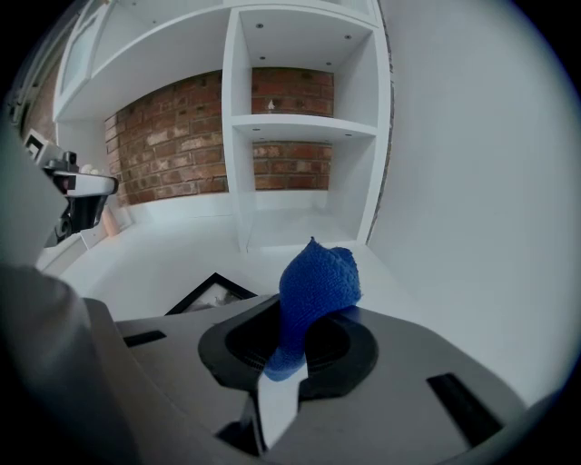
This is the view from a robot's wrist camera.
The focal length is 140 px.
**Question:** what depth is the blue cloth at (314, 290) at
(Unit: m) Format: JSON
**Answer:** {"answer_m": 0.075}

**Question:** Is point (397, 272) nearer the camera than point (167, 183) is? Format: JSON
**Answer:** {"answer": false}

**Question:** Out of point (172, 183) and point (303, 283), which is closer in? Format: JSON
**Answer:** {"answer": "point (303, 283)"}

**Question:** Between the blue cloth at (314, 290) and point (167, 183), what's the distance? (Unit: m) Format: JSON
**Answer:** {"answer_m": 0.716}

**Question:** What's the camera's distance to point (299, 173)? (Unit: m) Format: JSON
**Answer:** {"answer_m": 0.532}

